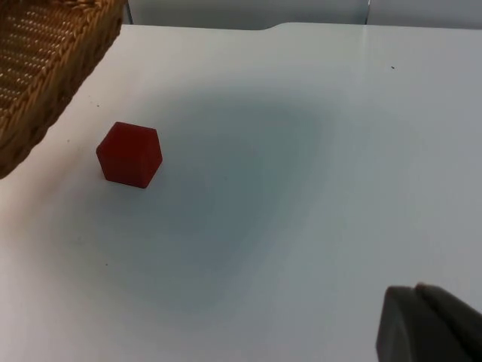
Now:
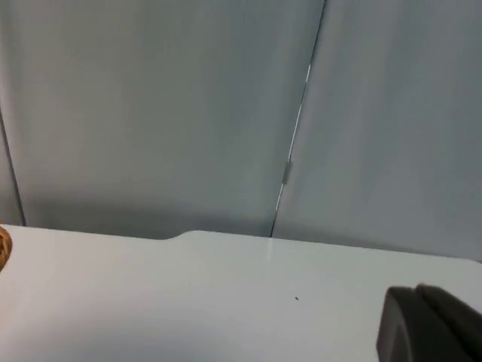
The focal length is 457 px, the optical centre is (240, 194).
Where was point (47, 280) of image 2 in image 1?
[159, 54]
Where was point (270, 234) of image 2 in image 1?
[365, 23]
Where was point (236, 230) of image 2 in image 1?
[329, 21]
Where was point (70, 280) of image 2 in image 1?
[179, 54]
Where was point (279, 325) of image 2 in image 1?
[373, 86]
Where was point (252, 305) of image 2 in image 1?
[347, 73]
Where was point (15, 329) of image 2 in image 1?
[137, 85]
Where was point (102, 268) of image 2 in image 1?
[206, 47]
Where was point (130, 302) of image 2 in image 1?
[233, 69]
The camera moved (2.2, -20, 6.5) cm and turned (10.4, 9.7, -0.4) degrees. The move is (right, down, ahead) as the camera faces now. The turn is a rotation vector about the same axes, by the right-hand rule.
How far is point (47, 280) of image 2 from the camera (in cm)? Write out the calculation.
In image 1: (159, 54)
Lens distortion: small
With the camera's turn undone = (159, 54) rotated by (-10.4, -9.7, 0.4) degrees = (81, 136)
Disparity in y = 136 − 280 = -144 px
Pixels from centre = 136 − 194 = -58 px
Depth = (focal length × move down − pixels from centre × move ahead) / disparity = (457 × (-20) − (-58) × 6.5) / (-144) = (-9140 − (-377)) / (-144) = -8763 / (-144) = 60.9 cm
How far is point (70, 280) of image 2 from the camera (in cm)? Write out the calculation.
In image 1: (179, 54)
Lens distortion: small
With the camera's turn undone = (179, 54) rotated by (-10.4, -9.7, 0.4) degrees = (102, 137)
Disparity in y = 137 − 280 = -143 px
Pixels from centre = 137 − 194 = -57 px
Depth = (focal length × move down − pixels from centre × move ahead) / disparity = (457 × (-20) − (-57) × 6.5) / (-143) = (-9140 − (-370.5)) / (-143) = -8769.5 / (-143) = 61.3 cm
